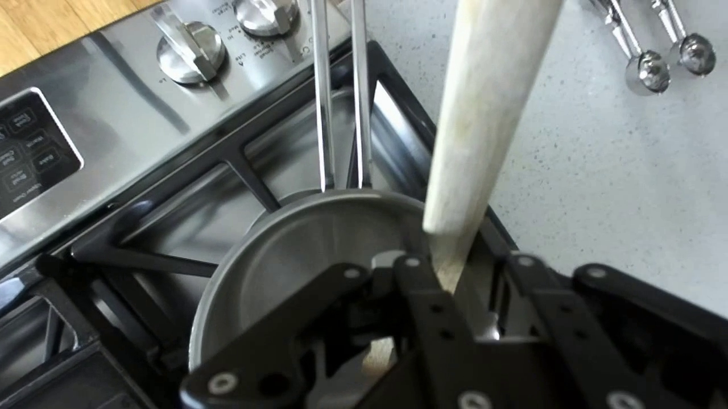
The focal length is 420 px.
Prompt: What's the camera depth reading for the point at (399, 188)? Measure in metres.
Response: 0.391

Prompt: Is the pale speckled bench at (598, 187) located more distant from the camera compared to the slim pale wooden spatula at (472, 130)? (yes/no)
Response: Yes

Prompt: Determine the additional camera distance of the point at (215, 113) over the point at (208, 390). Measure in metres.
Response: 0.239

Prompt: From the camera, how far is the black metal grate at (148, 260)? Measure in metres.
Response: 0.297

Prompt: What's the range from the camera to the point at (268, 113)? Measure in metres.
Response: 0.321

